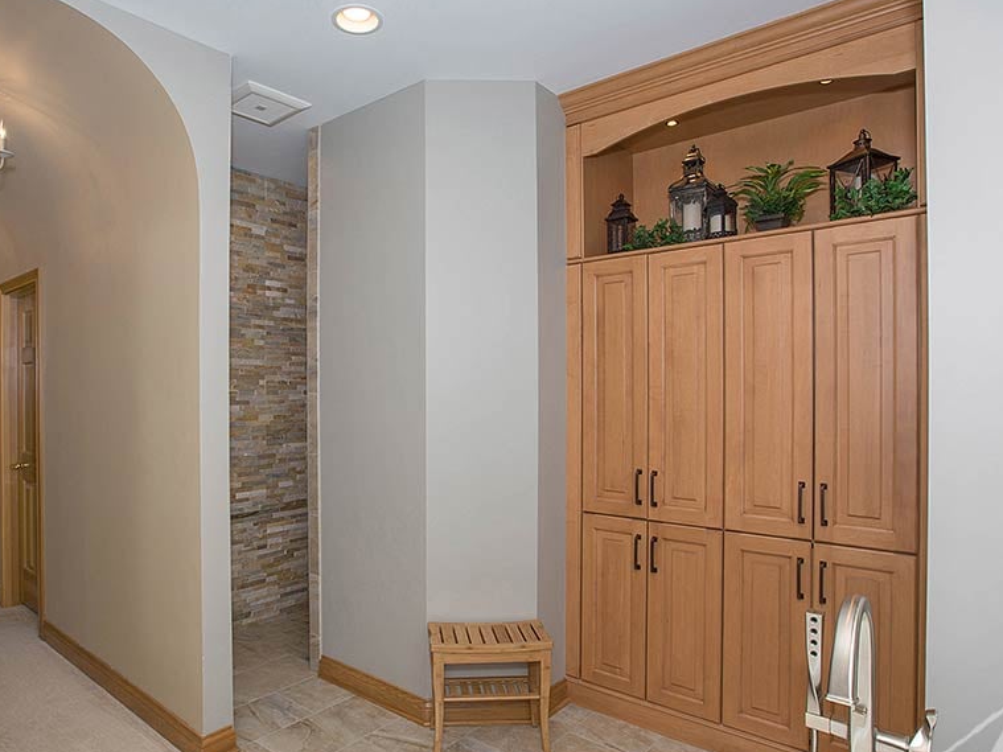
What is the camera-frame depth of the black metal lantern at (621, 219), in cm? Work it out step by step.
Opposite edges: (619, 193), (624, 250)
Actual size across the view ≈ 26.8 cm
Size in the image = sqrt((624 - 619)^2 + (250 - 193)^2) = 57 px
Focal length ≈ 660 px
Distance = focal length * actual size / size in the image = 660 * 26.8 / 57 = 310.3 cm
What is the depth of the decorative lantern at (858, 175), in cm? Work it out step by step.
Opposite edges: (886, 151), (830, 214)
Actual size across the view ≈ 31.4 cm
Size in the image = sqrt((886 - 830)^2 + (214 - 151)^2) = 84 px
Distance = focal length * actual size / size in the image = 660 * 31.4 / 84 = 246.7 cm
